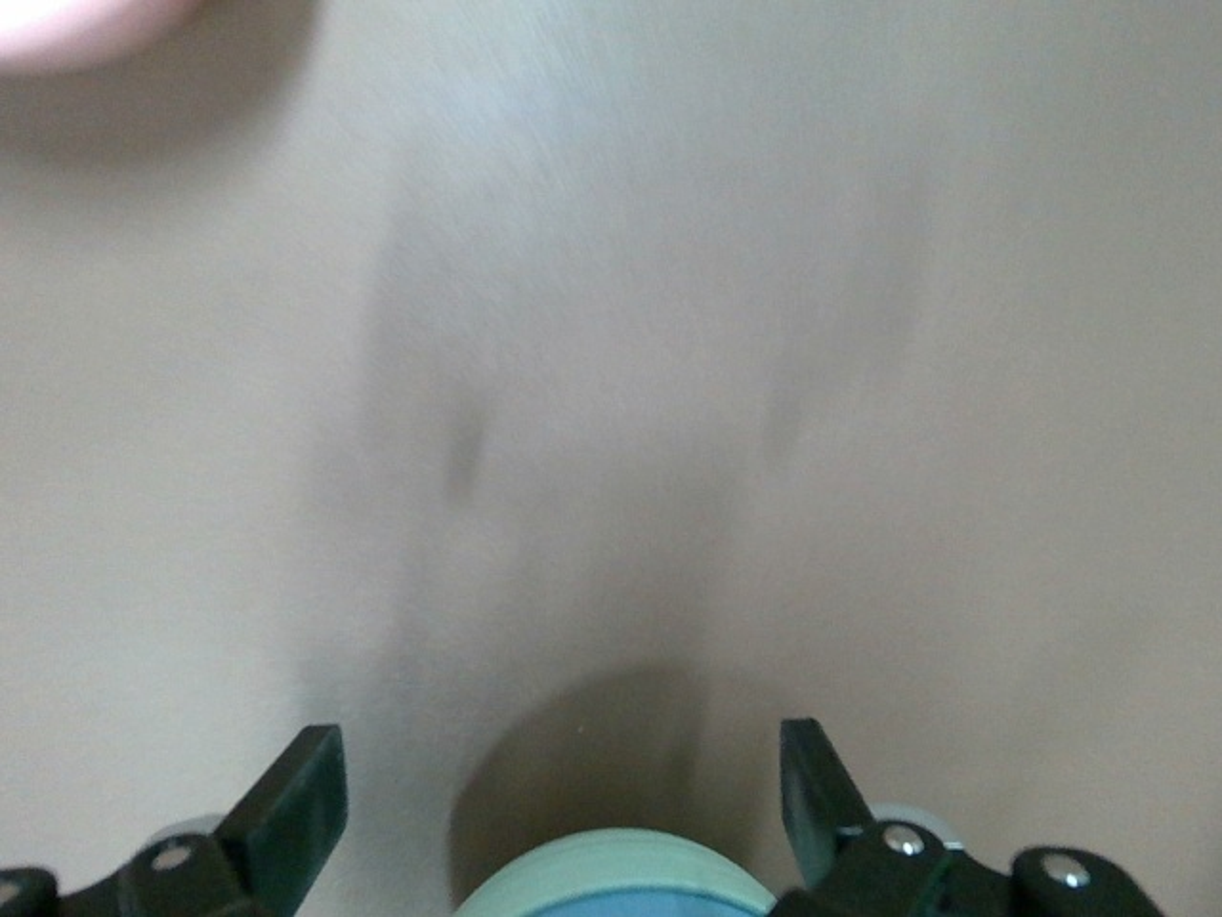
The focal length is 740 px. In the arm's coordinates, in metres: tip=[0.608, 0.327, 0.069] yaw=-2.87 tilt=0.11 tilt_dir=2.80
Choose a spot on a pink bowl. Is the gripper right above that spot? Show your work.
Pink bowl: pixel (48, 37)
Spot straight below the gripper: (560, 618)
Error right in the picture: about -0.115 m
Error up in the picture: about 0.154 m
Picture right, in the arm's axes = (cos(yaw), sin(yaw)) = (cos(-2.87), sin(-2.87)) = (-0.963, -0.268)
Picture up, in the arm's axes = (-sin(yaw), cos(yaw)) = (0.268, -0.963)
Move = error right * picture right + error up * picture up = -0.115 * (-0.963, -0.268) + 0.154 * (0.268, -0.963) = (0.152, -0.117) m
New position = tip + move = (0.608, 0.327) + (0.152, -0.117) = (0.760, 0.210) m
Distance to move = sqrt(0.152^2 + (-0.117)^2) = 0.192 m
Lined up (within 0.02 m)? 0.192 >= 0.02, so no
